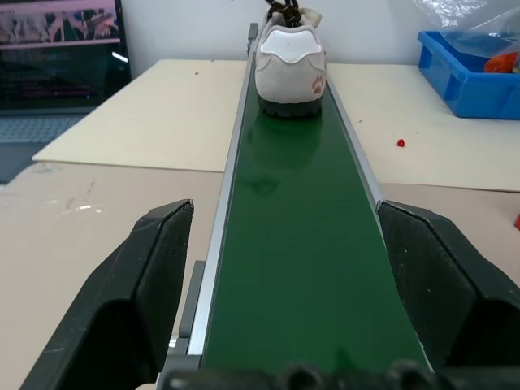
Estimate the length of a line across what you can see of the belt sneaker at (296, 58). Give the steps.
True size ≈ 5.5 cm
Opposite edges: (255, 58), (325, 58)
Size in pixels = 325 - 255 = 70 px
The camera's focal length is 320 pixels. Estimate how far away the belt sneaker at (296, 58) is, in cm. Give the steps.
Depth = focal length × true size / size in pixels = 320 × 5.5 / 70 = 25.1 cm
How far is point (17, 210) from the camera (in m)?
0.28
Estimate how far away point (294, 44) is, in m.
0.24
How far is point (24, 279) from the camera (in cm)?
22.2
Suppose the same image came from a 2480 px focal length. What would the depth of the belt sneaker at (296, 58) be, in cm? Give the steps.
Depth = focal length × true size / size in pixels = 2480 × 5.5 / 70 = 194.9 cm
